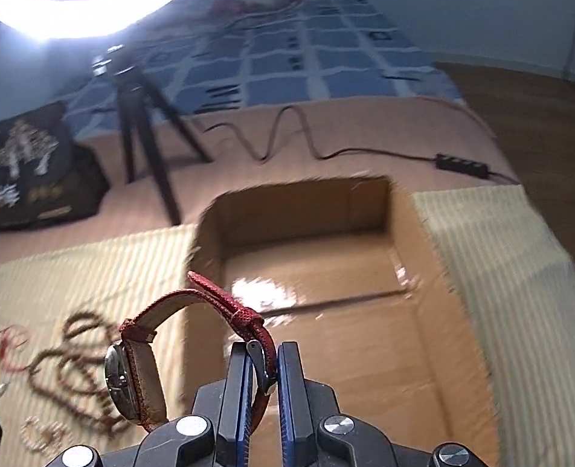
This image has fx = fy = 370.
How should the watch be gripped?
Gently, by its strap
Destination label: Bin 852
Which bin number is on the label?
852
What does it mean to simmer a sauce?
Cook it just below boiling
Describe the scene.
A gripper holds a wristwatch by its red strap near an open, empty cardboard box. Brown beaded strands lie to the left, and a black tripod with a bright light above it stands behind. A dark cable runs across the surface at the back.
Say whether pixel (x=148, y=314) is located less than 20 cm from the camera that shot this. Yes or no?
Yes.
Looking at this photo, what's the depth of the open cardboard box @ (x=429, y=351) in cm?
26
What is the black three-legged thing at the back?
A tripod stand
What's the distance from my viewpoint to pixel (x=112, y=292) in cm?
33
